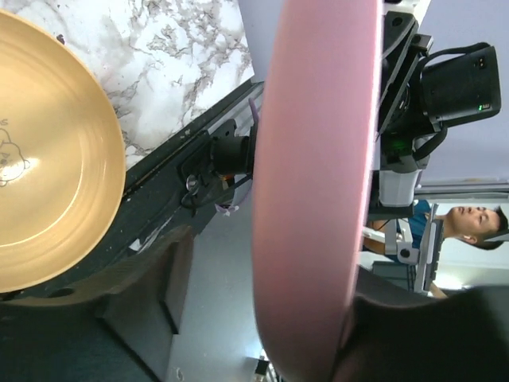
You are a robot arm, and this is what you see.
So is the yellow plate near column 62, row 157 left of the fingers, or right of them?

left

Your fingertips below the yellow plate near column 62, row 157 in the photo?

yes

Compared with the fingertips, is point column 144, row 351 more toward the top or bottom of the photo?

bottom

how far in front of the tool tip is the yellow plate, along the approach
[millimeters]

124 millimetres

